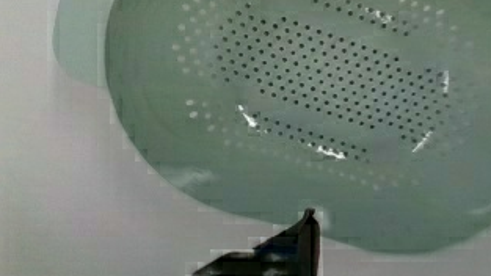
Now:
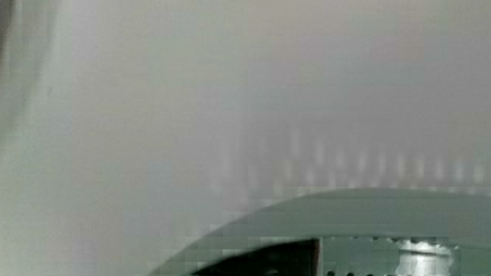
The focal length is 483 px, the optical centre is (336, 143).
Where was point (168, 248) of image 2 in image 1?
out of view
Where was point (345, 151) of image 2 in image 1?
out of view
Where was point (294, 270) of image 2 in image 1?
on the gripper
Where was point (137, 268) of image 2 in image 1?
out of view
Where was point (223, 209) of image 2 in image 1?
out of view
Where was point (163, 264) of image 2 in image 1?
out of view
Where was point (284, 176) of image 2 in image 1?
out of view
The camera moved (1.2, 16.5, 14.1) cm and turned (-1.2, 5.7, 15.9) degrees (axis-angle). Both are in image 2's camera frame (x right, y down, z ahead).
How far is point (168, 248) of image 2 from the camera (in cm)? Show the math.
Same point in image 1: out of view, so can't triangulate
Depth ≈ 19.4 cm
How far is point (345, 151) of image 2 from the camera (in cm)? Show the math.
Same point in image 1: out of view, so can't triangulate
Depth ≈ 19.5 cm
